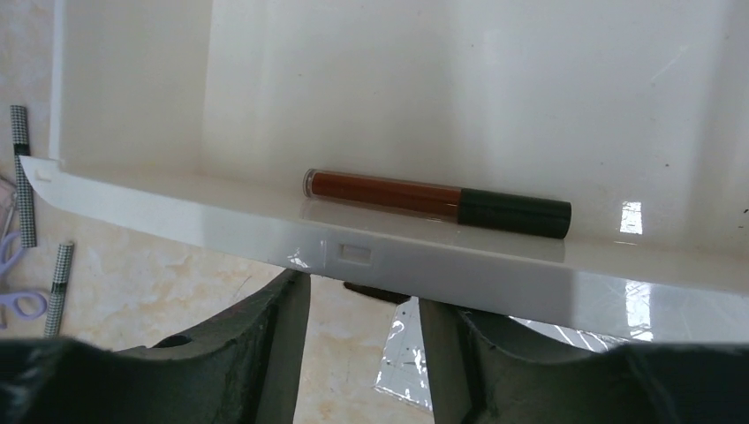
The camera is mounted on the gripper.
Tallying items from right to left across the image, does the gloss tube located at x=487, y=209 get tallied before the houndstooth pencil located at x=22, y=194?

yes

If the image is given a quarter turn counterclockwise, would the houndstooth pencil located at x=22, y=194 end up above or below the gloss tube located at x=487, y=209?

below

